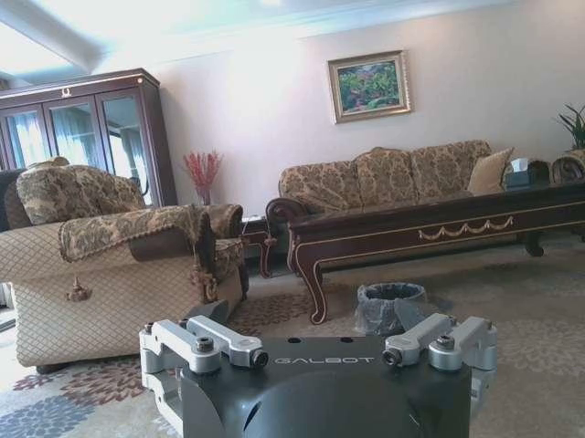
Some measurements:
| depth to the surface at (453, 260) | 2.7 meters |
| the surface at (453, 260)–the surface at (507, 130) distance | 1.9 meters |
| sensor-to-surface at (507, 130) distance | 3.6 meters |
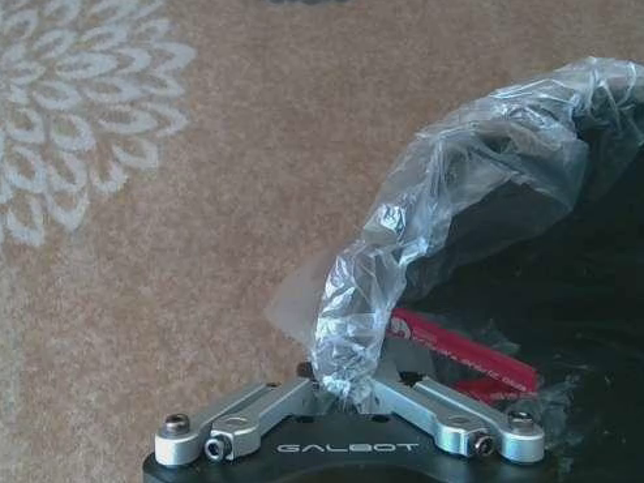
| depth to the surface at (155, 329) | 0.5 meters |
| the surface at (131, 1)–the surface at (155, 329) distance | 0.4 meters |
| sensor-to-surface at (63, 86) distance | 0.6 meters |
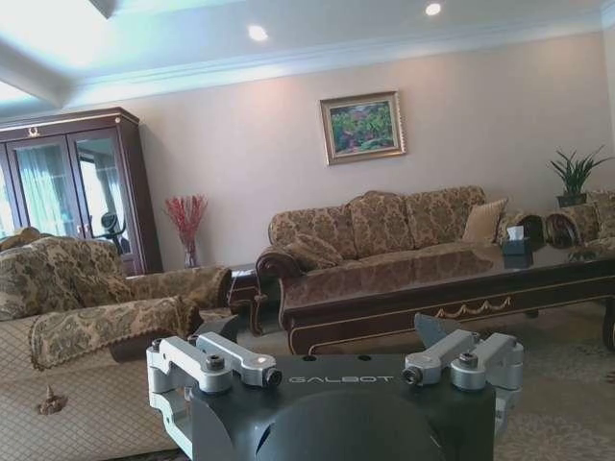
| depth to the surface at (299, 187) | 3.7 meters |
| the surface at (396, 337)–the surface at (189, 283) distance | 1.4 meters |
| sensor-to-surface at (190, 100) distance | 3.6 meters |
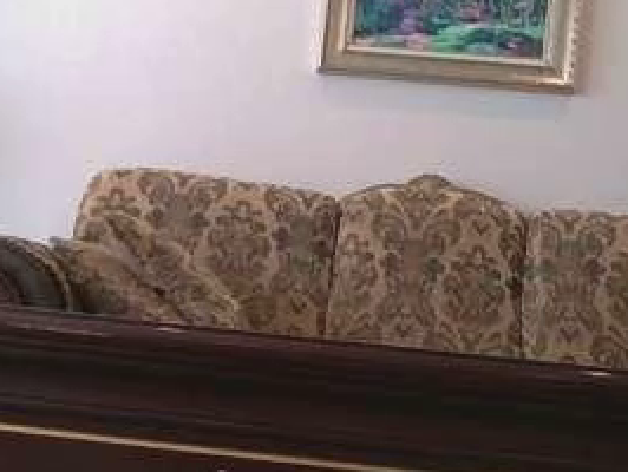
| depth to the surface at (114, 178) | 2.6 meters |
| the surface at (76, 69)–the surface at (67, 284) distance | 1.2 meters |
| sensor-to-surface at (494, 107) distance | 2.9 meters |
